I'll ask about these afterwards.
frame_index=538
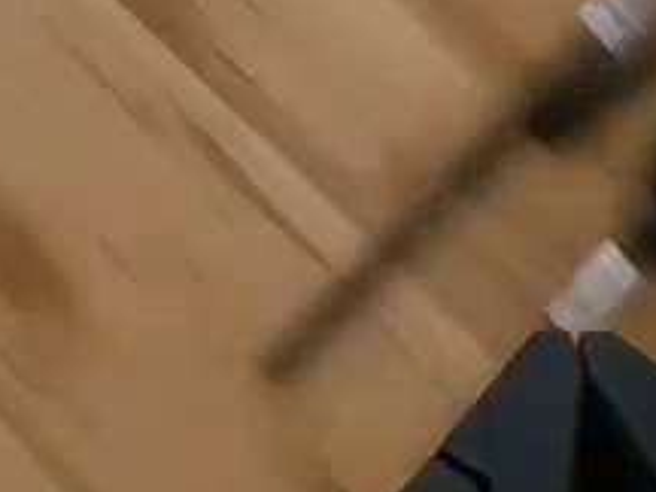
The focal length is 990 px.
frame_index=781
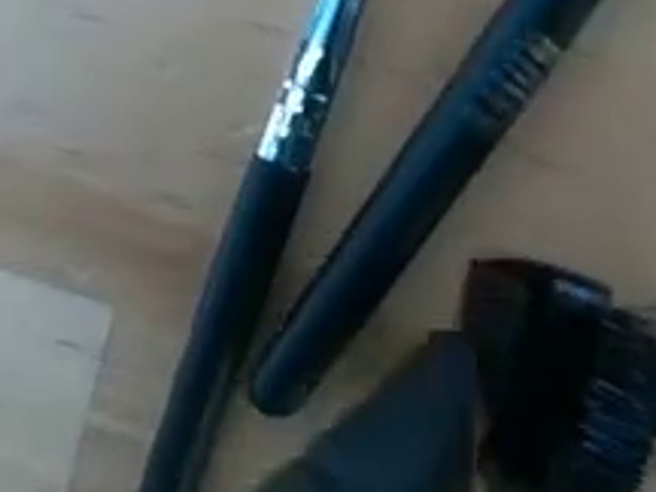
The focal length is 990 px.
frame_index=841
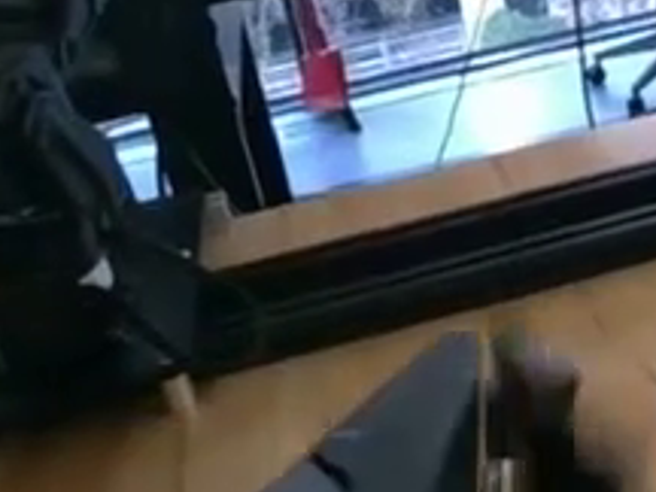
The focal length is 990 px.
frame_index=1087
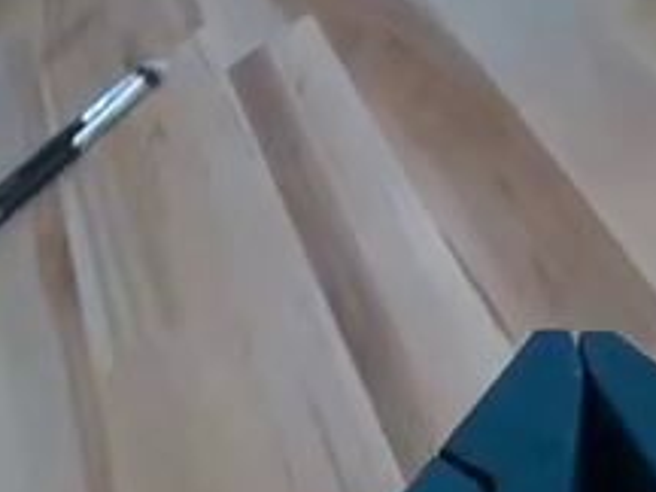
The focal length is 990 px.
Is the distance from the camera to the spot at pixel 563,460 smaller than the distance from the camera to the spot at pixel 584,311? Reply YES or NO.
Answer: YES
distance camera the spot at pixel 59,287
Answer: 40.0 centimeters
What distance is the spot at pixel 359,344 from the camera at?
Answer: 30.8 centimeters
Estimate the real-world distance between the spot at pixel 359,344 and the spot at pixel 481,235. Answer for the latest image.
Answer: 5.0 centimeters
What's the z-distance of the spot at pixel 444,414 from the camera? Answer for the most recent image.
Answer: 27.9 centimeters
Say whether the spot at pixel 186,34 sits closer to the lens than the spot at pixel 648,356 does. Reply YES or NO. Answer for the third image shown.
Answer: NO
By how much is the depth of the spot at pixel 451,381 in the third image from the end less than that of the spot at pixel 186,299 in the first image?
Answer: 14.9 centimeters
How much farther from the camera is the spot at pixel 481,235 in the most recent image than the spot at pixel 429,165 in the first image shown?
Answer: 9.0 centimeters
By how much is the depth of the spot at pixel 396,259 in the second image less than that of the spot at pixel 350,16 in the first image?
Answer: 14.3 centimeters
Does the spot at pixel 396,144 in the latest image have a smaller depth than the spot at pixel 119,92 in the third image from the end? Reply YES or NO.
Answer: NO
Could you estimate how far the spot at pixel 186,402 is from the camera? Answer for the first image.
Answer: 23.5 centimeters
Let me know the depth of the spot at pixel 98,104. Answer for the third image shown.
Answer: 87.5 centimeters
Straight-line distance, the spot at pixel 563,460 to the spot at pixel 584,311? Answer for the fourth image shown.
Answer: 20.7 centimeters
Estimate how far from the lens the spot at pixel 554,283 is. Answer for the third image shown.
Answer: 46.3 centimeters
